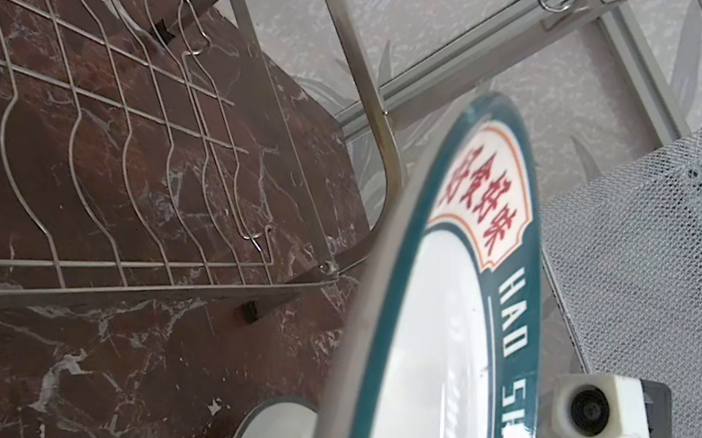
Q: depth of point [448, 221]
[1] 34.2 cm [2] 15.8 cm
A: 2
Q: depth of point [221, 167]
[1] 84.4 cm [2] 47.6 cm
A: 2
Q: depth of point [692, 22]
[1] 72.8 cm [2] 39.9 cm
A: 1
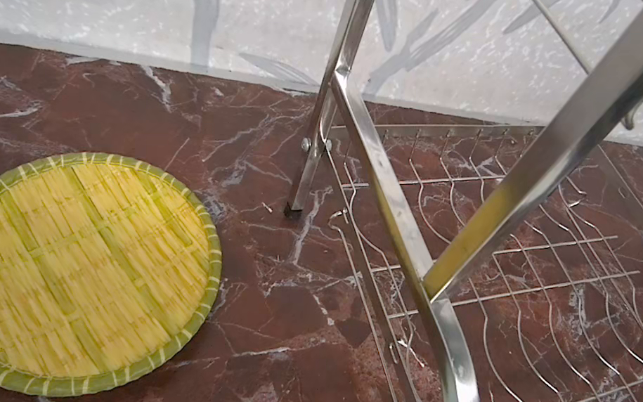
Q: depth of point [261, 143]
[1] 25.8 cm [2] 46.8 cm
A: 2
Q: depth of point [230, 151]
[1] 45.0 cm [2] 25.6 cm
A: 1
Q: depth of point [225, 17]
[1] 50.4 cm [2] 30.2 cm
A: 1
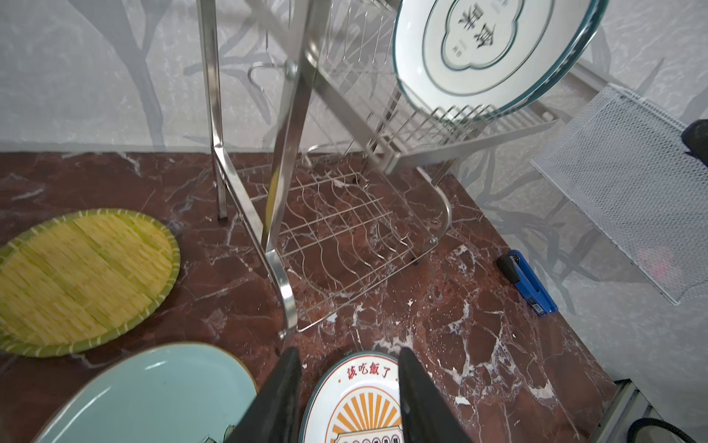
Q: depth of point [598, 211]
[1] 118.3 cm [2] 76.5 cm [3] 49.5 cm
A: 3
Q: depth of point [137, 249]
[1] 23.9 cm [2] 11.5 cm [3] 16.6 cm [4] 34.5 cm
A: 4
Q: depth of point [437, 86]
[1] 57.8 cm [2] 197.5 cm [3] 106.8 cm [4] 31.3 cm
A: 4
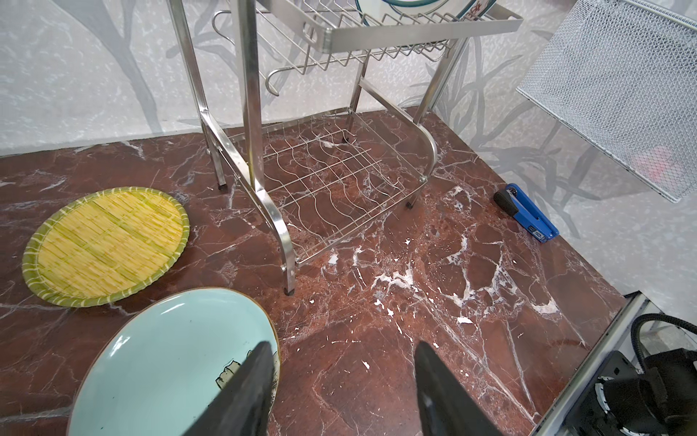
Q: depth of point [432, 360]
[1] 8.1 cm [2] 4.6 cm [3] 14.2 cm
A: 1
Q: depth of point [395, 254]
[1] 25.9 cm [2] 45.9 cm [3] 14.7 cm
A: 2
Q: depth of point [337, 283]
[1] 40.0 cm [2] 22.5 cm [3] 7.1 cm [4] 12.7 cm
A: 1
